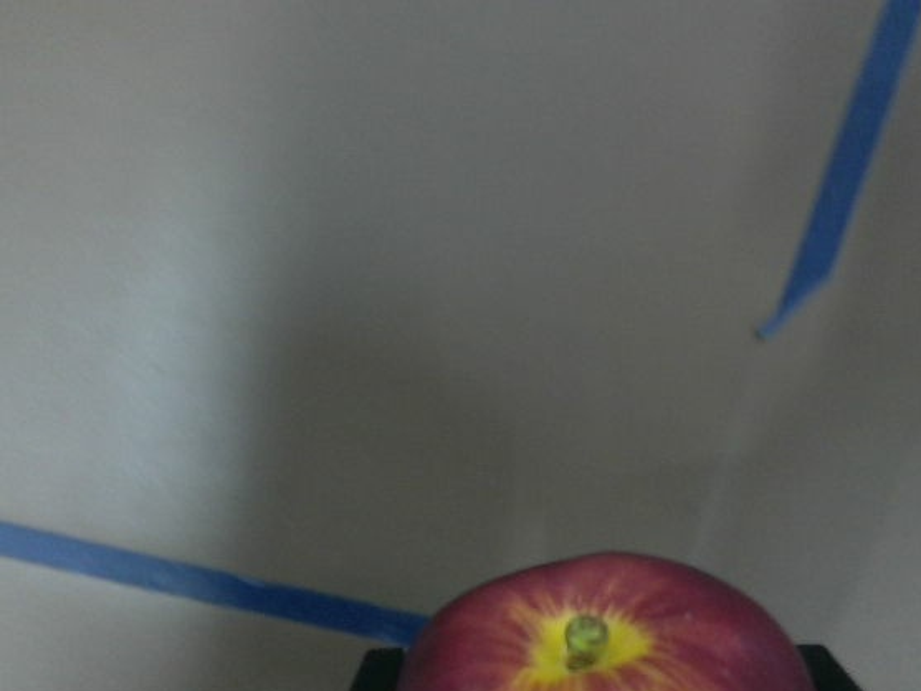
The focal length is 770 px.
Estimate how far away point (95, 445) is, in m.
0.198
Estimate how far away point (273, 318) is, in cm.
19.2
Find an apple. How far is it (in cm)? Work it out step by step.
Location: (601, 673)
Opposite edges: (400, 672), (807, 672)
Size in the image = 807 - 400 = 407 px
Real size ≈ 6.8 cm
Distance = focal length · real size / size in the image = 770 · 6.8 / 407 = 12.9 cm
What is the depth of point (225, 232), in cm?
18.9
